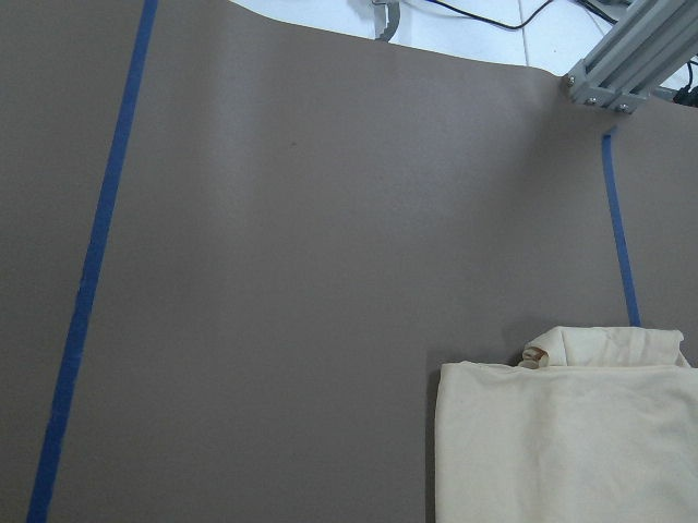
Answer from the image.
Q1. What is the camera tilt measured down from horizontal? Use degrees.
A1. about 65°

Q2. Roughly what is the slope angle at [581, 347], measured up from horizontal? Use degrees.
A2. about 18°

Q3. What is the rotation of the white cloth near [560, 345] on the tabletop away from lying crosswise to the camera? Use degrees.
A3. about 2°

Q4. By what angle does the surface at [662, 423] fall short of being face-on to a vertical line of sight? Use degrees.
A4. about 1°

